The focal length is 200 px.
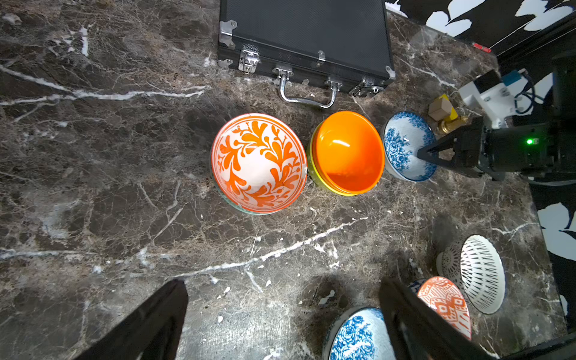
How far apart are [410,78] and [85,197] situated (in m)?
0.61

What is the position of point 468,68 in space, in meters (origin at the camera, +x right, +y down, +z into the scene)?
(0.512, -0.272, 0.554)

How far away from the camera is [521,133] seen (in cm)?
24.6

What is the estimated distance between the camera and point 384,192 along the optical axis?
0.37 metres

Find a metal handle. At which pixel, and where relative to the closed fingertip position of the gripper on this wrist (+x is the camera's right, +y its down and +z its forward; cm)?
(294, 100), offset (1.9, -16.6, 24.1)

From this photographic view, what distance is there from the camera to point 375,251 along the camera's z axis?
1.113 ft

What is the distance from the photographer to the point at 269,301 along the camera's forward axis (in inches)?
10.61

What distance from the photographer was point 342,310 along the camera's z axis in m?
0.30

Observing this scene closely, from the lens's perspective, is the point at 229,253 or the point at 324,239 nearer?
the point at 229,253

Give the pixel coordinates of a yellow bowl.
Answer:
[315,179]

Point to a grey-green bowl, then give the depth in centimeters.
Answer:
(246, 211), 21.7 centimeters

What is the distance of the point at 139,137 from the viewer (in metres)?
0.26

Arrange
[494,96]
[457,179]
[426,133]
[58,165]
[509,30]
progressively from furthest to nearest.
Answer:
[509,30], [457,179], [426,133], [494,96], [58,165]

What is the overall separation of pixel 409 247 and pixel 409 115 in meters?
0.23

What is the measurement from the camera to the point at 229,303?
0.25 metres

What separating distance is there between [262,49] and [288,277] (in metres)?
0.30

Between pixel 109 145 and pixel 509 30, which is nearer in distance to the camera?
pixel 109 145

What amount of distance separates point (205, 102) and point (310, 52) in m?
0.17

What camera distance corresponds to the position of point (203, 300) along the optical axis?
245mm

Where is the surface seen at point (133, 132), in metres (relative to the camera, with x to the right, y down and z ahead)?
(-0.191, -0.051, 0.257)
